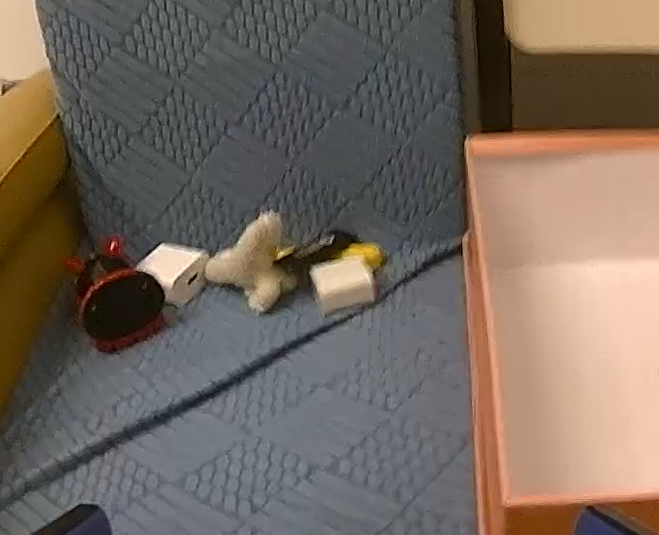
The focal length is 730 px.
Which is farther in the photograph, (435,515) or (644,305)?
(644,305)

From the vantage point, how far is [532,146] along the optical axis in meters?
0.496

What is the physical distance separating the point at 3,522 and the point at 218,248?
0.309 metres

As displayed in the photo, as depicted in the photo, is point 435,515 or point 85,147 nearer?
point 435,515

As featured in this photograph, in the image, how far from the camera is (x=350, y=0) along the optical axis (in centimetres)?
51.9

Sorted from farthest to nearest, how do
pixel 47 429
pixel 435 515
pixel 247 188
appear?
1. pixel 247 188
2. pixel 47 429
3. pixel 435 515

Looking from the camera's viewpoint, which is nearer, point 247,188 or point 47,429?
point 47,429

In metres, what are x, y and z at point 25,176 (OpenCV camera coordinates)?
(-0.264, -0.084, 0.585)

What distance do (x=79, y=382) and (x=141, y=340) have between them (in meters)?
0.063

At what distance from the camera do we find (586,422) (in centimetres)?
42.3

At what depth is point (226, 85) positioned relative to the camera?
1.848ft

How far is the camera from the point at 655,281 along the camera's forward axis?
1.740ft

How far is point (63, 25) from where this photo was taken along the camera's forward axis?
0.553 meters

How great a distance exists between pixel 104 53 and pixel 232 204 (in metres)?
0.171

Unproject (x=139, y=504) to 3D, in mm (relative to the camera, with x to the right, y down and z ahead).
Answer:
(-121, 148, 425)

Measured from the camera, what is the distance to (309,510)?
0.404m

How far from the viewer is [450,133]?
550 mm

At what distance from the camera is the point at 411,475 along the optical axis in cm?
41.6

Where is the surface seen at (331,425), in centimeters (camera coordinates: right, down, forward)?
(0.1, 10.3, 46.2)

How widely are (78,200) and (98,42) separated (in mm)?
147

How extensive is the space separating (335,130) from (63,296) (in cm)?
29.0

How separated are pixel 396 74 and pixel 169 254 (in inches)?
9.76

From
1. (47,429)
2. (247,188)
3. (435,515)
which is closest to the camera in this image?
(435,515)
